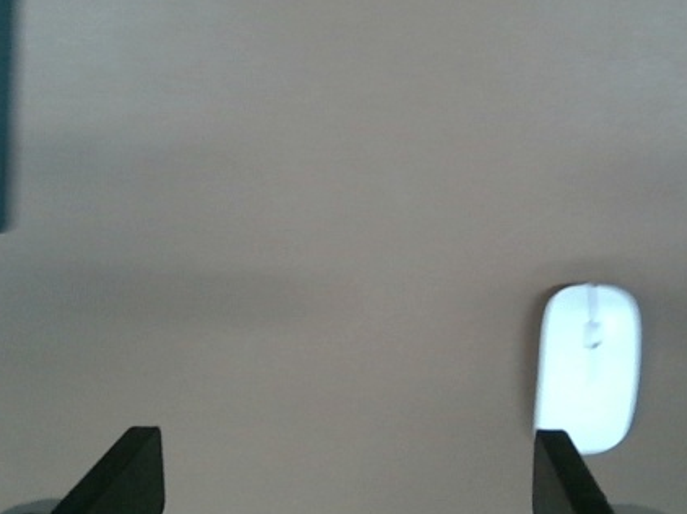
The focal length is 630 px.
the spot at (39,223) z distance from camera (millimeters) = 415
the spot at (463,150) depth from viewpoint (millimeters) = 373
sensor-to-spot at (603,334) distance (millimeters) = 369
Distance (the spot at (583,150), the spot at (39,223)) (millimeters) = 343
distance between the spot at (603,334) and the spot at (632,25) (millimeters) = 182
